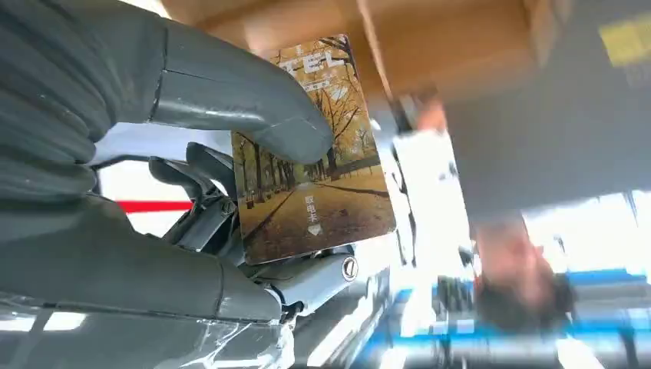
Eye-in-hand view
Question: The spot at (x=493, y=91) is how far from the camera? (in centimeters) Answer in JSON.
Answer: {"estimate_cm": 31.9}

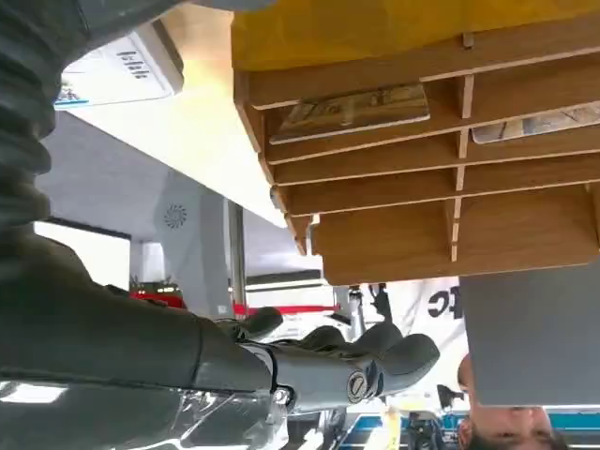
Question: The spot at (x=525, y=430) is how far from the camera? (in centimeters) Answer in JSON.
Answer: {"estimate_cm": 76.4}

